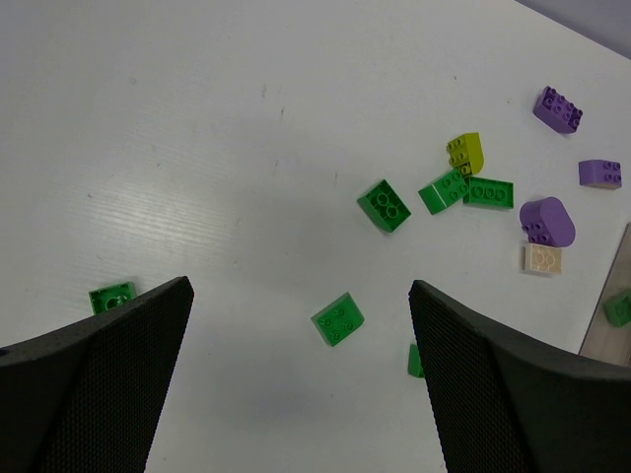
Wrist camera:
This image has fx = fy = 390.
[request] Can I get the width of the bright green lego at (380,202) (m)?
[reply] About 0.049 meters
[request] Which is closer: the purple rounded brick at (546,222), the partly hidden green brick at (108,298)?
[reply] The partly hidden green brick
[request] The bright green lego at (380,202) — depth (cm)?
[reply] About 40.2 centimeters
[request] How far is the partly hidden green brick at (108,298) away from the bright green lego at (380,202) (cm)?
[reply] About 26.8 centimeters
